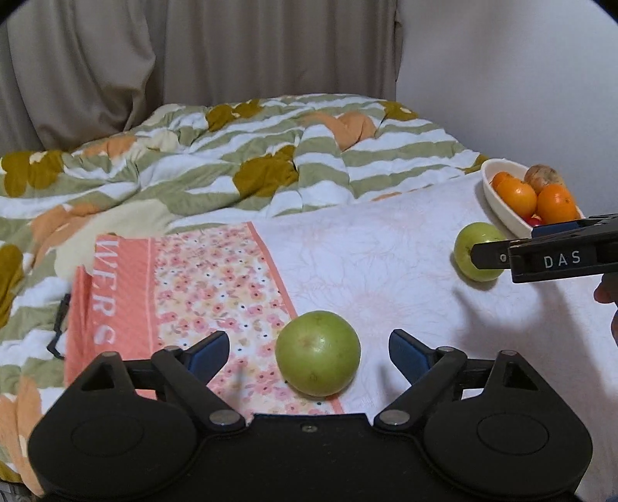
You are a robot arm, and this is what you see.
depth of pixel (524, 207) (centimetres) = 26.7
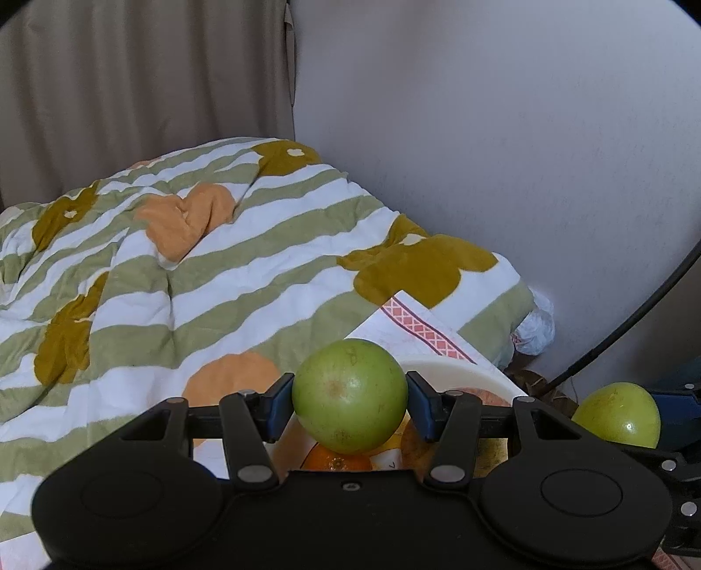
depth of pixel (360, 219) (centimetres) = 65.7
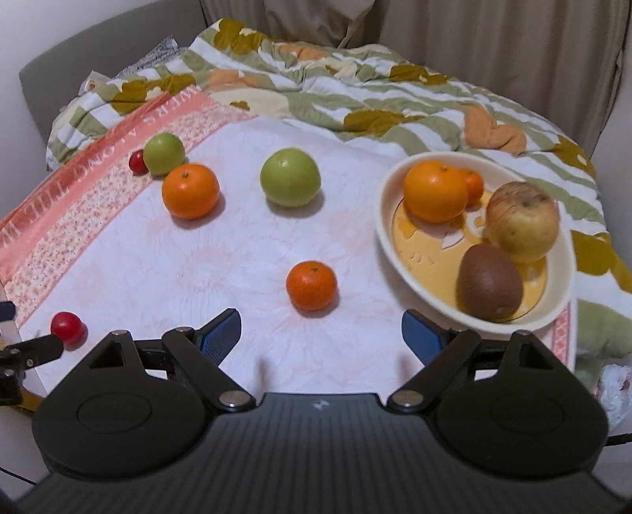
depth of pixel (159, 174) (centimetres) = 31.6
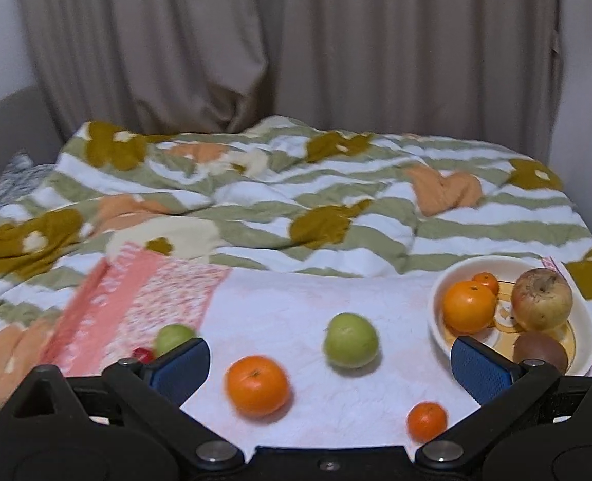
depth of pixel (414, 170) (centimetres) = 100.8
